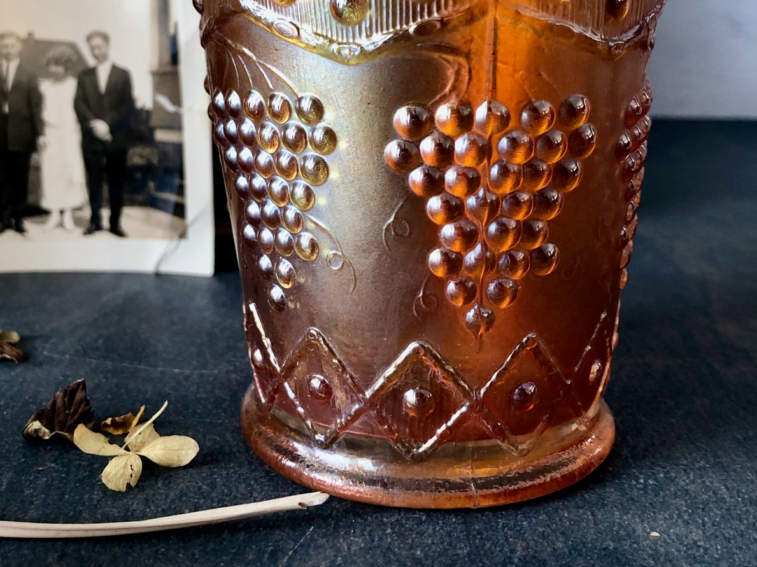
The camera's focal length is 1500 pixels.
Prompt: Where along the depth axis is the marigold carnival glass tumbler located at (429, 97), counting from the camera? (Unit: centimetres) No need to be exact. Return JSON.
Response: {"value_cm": 21}

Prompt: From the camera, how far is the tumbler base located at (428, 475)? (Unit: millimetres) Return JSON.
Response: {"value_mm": 221}

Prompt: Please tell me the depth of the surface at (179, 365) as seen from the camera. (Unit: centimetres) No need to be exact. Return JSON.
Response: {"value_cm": 28}

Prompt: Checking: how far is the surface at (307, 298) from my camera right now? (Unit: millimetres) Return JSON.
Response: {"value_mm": 223}

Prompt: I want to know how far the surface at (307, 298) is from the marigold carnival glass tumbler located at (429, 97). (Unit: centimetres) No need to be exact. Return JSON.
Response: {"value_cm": 4}

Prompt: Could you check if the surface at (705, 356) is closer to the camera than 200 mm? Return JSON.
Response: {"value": false}

